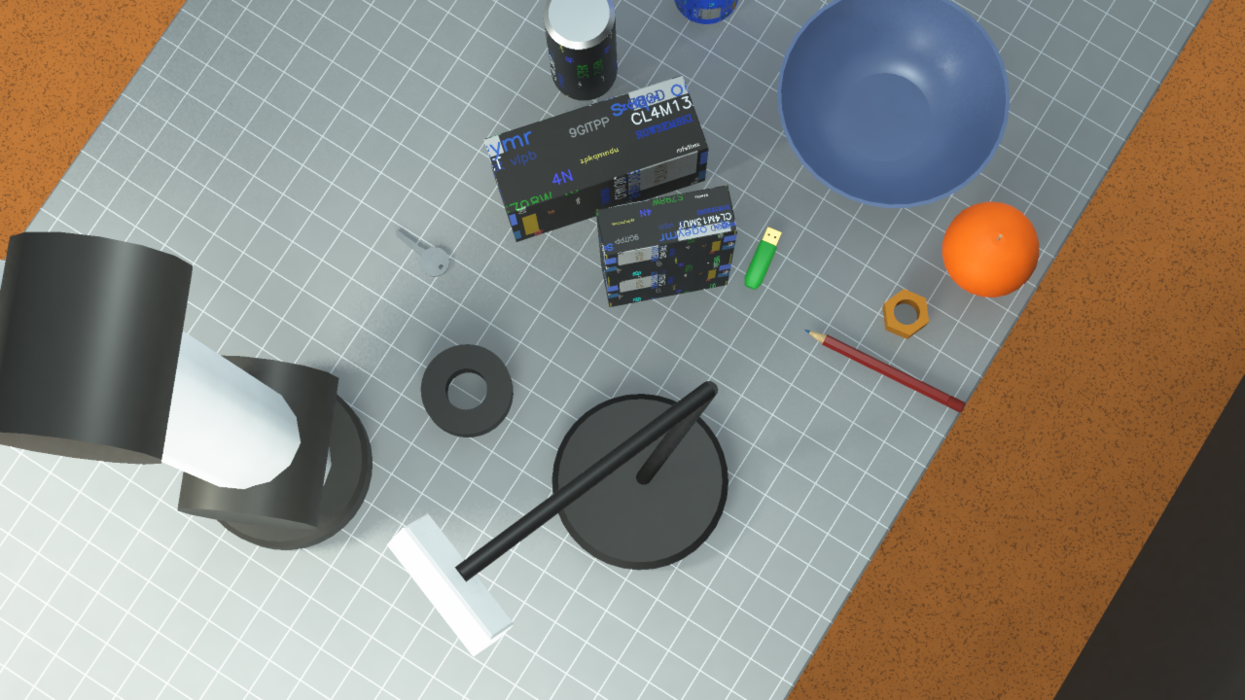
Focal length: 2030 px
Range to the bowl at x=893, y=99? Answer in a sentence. Relative to the camera, the bowl at x=893, y=99 sits at a depth of 1.61 m.
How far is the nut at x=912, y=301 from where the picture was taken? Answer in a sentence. Along the camera's viewing axis, the nut at x=912, y=301 is 1.57 m out.
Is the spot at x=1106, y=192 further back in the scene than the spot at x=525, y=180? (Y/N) Y
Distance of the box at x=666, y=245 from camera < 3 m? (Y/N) Y
